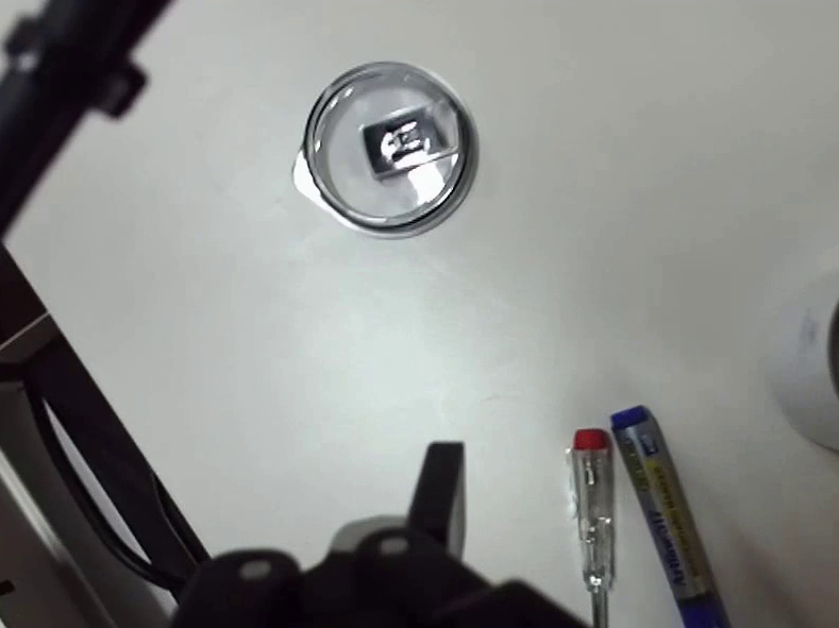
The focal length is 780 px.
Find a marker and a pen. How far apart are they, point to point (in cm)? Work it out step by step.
Marker: pixel (668, 510), depth: about 35.7 cm
Pen: pixel (593, 510), depth: about 37.1 cm
Difference in the image plane: about 3.3 cm
Depth difference = 37.1 - 35.7 = 1.4 cm
Total distance = sqrt(difference in the image plane^2 + depth difference^2) = sqrt(3.3^2 + 1.4^2) = 3.6 cm
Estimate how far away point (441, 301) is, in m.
0.384
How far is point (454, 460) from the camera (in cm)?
14.7
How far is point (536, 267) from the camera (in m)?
0.380
